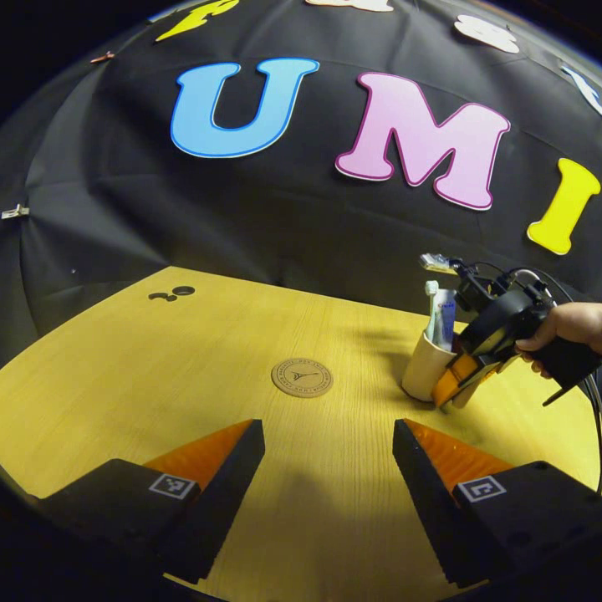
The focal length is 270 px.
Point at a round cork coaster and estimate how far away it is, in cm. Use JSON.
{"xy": [302, 377], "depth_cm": 35.9}
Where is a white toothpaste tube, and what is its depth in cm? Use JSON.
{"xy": [446, 322], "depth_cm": 32.9}
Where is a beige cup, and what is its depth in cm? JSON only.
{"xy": [420, 372], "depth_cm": 35.1}
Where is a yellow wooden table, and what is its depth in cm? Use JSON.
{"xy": [132, 376], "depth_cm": 26.5}
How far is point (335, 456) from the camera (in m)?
0.24
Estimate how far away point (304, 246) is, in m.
0.60
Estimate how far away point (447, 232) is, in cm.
55.8
